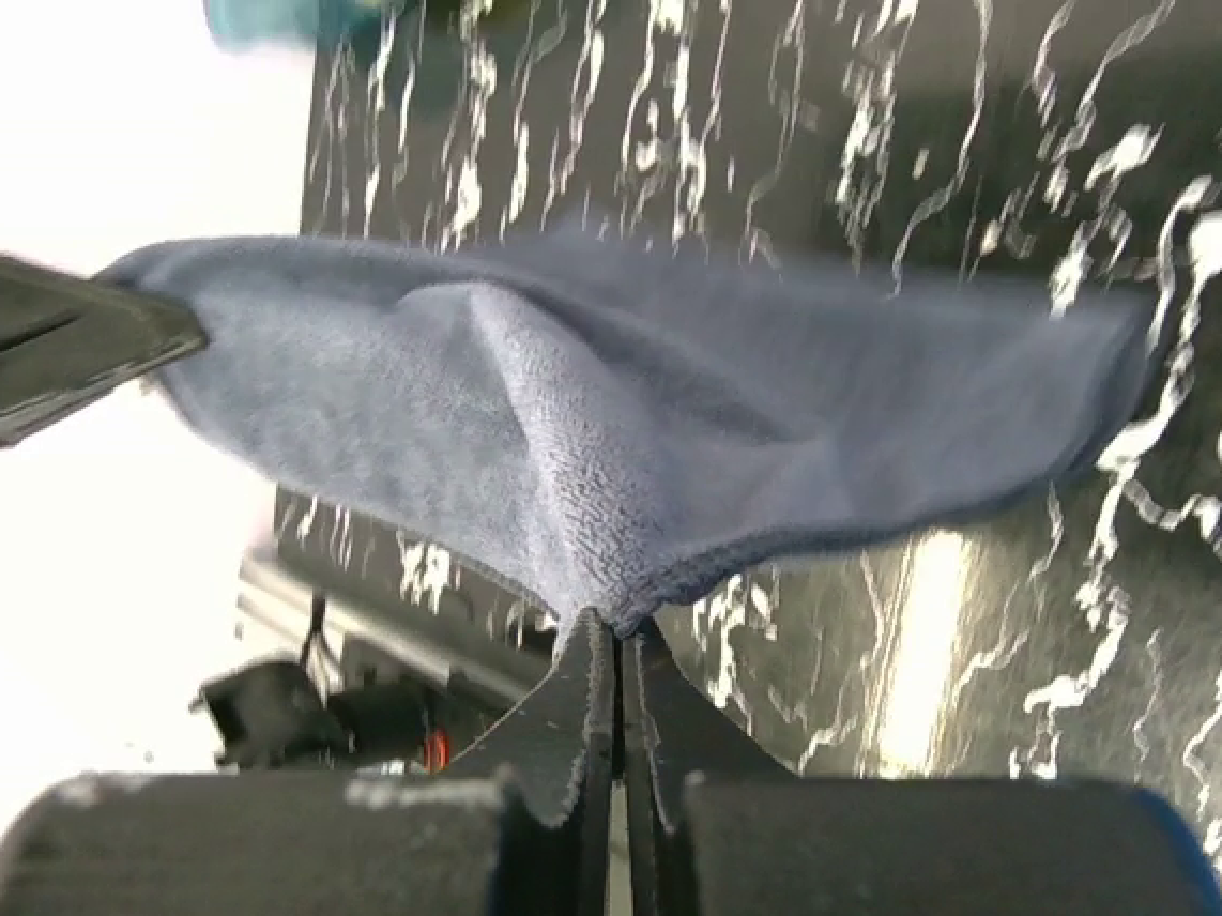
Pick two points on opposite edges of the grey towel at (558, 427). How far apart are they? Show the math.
Physical size ≈ 33.6 cm
Edge pixels: (166, 383), (1047, 482)
Size in pixels = √((1047 − 166)² + (482 − 383)²) = 887 px
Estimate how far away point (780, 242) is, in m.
0.41
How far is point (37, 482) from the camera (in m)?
0.67
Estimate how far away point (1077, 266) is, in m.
0.33
